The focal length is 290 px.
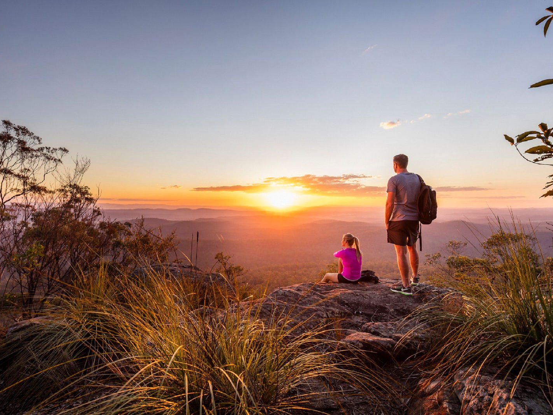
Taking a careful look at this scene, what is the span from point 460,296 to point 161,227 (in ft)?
11.0

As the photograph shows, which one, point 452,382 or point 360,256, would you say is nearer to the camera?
point 452,382

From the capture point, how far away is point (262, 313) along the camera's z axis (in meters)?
3.87

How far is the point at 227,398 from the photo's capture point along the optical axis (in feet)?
6.18

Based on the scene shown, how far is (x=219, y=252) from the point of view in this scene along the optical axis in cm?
525

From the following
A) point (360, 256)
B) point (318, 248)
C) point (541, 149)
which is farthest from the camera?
point (318, 248)

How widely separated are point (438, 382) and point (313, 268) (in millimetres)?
29070

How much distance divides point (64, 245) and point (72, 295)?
583 cm

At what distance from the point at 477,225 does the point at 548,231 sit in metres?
1.01

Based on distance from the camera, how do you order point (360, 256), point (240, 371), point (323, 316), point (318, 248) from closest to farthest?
1. point (240, 371)
2. point (323, 316)
3. point (360, 256)
4. point (318, 248)

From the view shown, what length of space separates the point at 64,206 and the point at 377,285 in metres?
10.1

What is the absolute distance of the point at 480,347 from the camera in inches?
88.3

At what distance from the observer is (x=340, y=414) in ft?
7.09

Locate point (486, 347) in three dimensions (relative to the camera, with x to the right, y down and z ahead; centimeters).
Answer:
(143, 96, 204)

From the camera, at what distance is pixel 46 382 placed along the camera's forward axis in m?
2.68

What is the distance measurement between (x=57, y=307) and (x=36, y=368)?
66cm

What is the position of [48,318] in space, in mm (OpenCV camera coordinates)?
(-2897, 1410, 3683)

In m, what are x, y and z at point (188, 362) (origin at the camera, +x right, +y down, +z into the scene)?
(-0.62, 1.09, 2.05)

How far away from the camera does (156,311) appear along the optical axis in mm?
2869

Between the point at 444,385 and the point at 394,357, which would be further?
the point at 394,357

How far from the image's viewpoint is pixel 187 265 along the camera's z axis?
7.98 meters

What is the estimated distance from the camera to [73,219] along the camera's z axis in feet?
31.1

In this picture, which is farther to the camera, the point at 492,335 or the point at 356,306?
the point at 356,306
